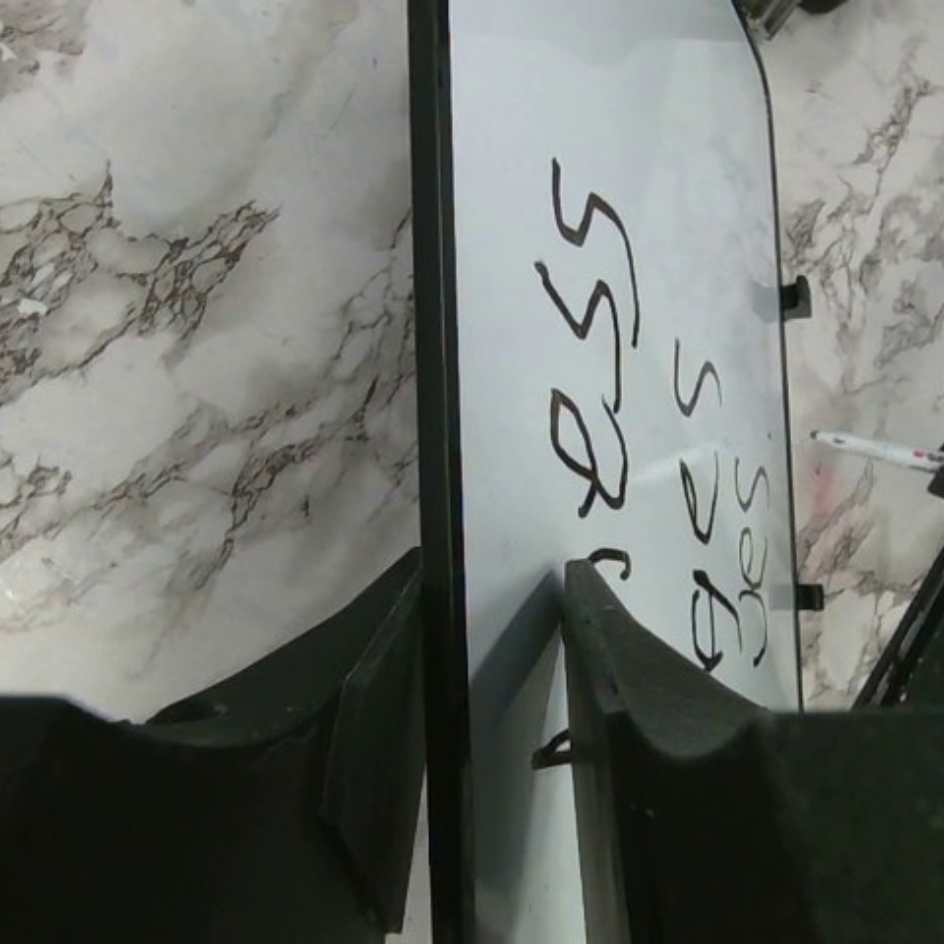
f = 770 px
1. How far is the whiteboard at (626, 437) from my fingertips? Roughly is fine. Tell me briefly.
Something like 6cm.
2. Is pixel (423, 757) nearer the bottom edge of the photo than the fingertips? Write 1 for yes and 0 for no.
1.
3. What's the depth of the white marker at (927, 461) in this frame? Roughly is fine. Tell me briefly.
31cm from the camera.
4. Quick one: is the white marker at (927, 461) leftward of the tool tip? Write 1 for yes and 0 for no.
0
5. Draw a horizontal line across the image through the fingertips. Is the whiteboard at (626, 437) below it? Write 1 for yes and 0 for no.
0.
